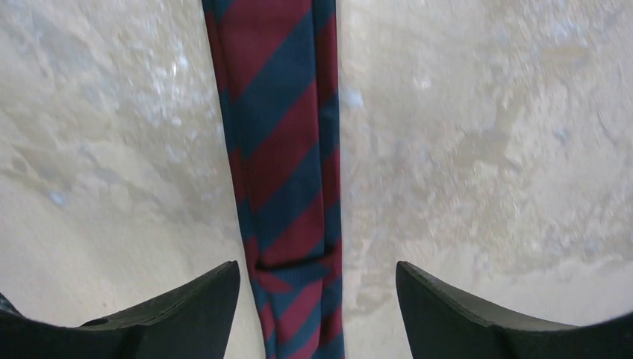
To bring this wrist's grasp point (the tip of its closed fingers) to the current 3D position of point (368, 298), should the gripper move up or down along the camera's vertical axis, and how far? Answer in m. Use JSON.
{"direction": "down", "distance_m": 0.045}

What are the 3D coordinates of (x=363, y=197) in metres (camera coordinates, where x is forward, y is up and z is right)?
(0.179, -0.008, 0.023)

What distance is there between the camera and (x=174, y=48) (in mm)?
128

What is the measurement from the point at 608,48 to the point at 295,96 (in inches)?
5.73

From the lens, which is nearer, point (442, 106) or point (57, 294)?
point (442, 106)

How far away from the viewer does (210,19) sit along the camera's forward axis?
4.80 inches

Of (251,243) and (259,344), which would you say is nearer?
(251,243)

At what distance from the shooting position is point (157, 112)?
5.54 inches

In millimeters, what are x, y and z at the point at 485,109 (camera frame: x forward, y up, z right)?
(157, 36, 80)

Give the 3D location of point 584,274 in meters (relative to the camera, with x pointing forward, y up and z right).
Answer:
(0.243, -0.069, 0.199)

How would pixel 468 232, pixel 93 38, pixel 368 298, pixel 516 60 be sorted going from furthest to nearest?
pixel 368 298 > pixel 468 232 > pixel 516 60 > pixel 93 38

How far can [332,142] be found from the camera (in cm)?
15.4

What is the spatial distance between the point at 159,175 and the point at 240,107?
0.057 meters

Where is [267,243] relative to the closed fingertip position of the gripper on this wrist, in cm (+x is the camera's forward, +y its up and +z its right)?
(3.0, 0.4, -2.7)

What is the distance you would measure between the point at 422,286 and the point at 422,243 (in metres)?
0.097

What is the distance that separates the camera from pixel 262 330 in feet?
0.716

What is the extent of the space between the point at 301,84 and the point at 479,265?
17.5 cm

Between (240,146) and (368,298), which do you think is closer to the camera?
(240,146)

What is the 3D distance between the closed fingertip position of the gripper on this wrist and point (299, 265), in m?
0.042

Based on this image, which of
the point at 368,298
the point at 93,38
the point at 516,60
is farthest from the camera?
the point at 368,298

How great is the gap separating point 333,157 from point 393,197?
4.6 centimetres

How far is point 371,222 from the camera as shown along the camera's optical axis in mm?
190

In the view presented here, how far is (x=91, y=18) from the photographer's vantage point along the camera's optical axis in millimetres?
119

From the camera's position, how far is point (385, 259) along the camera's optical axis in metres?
0.208

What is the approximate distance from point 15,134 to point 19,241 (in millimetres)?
67

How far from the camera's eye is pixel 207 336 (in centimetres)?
9.5

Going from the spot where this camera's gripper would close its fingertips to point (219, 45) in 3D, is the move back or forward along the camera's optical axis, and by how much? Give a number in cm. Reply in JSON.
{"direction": "back", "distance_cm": 1.9}
